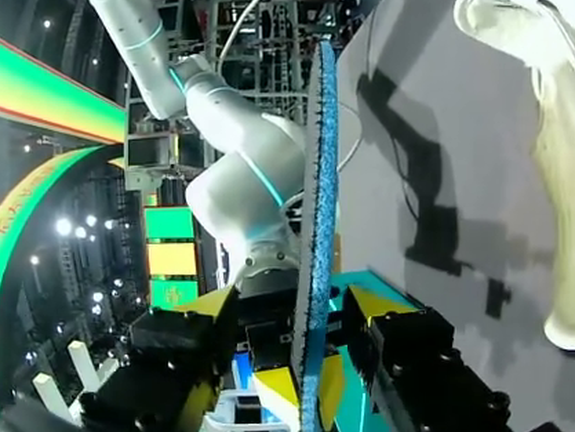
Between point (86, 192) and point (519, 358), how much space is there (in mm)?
6465

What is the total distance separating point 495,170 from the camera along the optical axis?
26.8 centimetres

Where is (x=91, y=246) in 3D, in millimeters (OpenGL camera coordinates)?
(-4126, -755, -5146)

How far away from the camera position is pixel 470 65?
0.272 meters

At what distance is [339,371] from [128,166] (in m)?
2.470

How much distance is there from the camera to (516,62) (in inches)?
7.83

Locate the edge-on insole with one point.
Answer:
(319,265)

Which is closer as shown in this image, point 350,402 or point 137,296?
point 350,402

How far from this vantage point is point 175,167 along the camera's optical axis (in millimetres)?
2261

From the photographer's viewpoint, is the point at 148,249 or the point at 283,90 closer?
the point at 283,90

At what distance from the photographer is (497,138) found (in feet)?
0.842

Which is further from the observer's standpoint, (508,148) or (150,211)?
(150,211)

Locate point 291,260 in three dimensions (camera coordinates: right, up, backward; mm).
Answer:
(4, -44, -290)

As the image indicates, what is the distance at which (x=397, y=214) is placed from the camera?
1.757 feet

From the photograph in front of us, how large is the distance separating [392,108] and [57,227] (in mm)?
5678

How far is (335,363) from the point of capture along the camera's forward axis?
13.9cm

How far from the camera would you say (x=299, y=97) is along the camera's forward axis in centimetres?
231.1

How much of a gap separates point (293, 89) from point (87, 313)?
5794 millimetres
